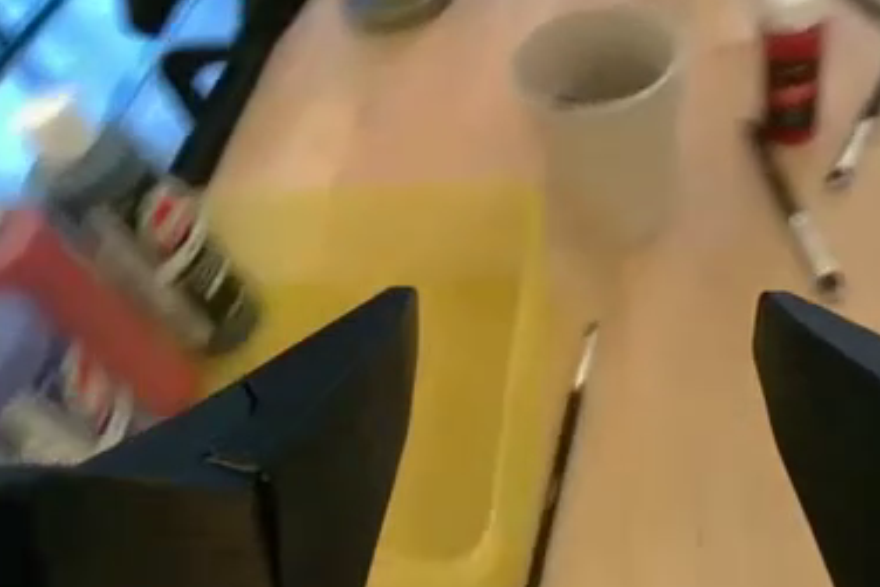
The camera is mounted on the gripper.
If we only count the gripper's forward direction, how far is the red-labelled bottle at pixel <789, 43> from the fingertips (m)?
0.295 m
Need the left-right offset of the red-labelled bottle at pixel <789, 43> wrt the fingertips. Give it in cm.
13.0 cm to the right
